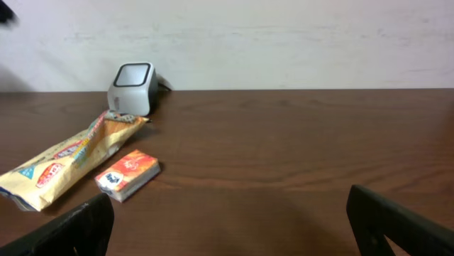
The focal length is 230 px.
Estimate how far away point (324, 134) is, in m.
0.418
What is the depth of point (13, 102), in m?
0.596
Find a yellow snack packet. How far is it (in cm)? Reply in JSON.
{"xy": [33, 184], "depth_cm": 28.4}
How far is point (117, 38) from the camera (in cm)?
56.2
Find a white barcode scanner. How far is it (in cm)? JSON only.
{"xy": [133, 89], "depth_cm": 47.6}
